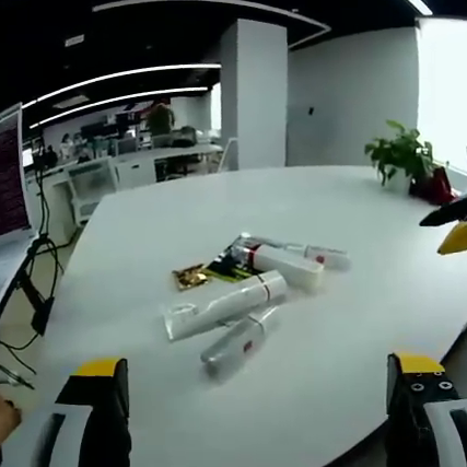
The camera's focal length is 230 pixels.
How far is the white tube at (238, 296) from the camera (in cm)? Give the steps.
Actual size ≈ 19.2 cm
Opposite edges: (165, 321), (285, 281)
Size in pixels = √((285 − 165)² + (321 − 281)²) = 126 px
Depth = focal length × actual size / size in pixels = 230 × 19.2 / 126 = 35.0 cm
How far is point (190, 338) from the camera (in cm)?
29.2
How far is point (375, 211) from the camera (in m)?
0.709
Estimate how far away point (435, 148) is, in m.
1.704
